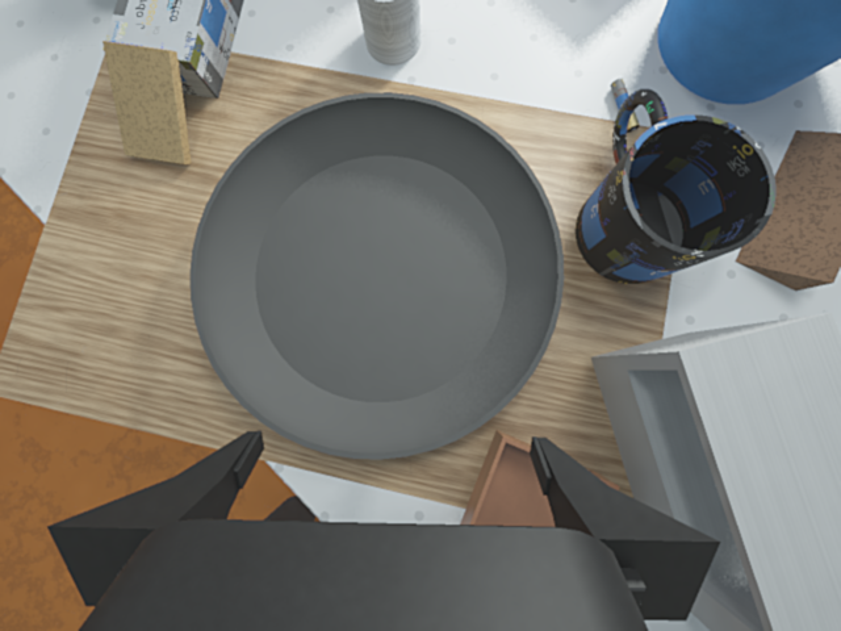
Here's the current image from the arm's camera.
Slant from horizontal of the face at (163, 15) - 0°
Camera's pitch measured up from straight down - 8°
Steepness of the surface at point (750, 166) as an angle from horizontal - 90°
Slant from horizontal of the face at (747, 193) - 89°
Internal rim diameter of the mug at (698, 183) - 82 mm
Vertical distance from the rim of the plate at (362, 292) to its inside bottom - 30 mm
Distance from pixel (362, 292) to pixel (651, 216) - 239 mm
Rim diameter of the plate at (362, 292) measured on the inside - 266 mm
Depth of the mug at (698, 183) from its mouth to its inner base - 81 mm
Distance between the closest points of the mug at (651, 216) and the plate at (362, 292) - 23 mm
